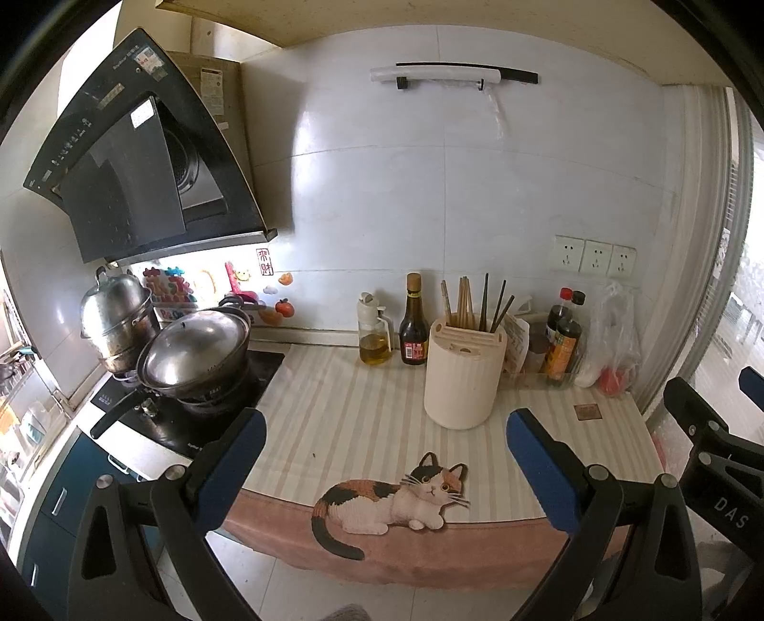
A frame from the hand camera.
Q: How far off is the cream cylindrical utensil holder from whoever took this picture? Answer in inches. Number only.
A: 18.9
Q: Does the cream cylindrical utensil holder fit in 9 inches of space side to side?
A: Yes.
Q: What's the distance from my viewpoint to the dark bottle at (415, 328)? Answer in inches. Number only.
A: 27.7
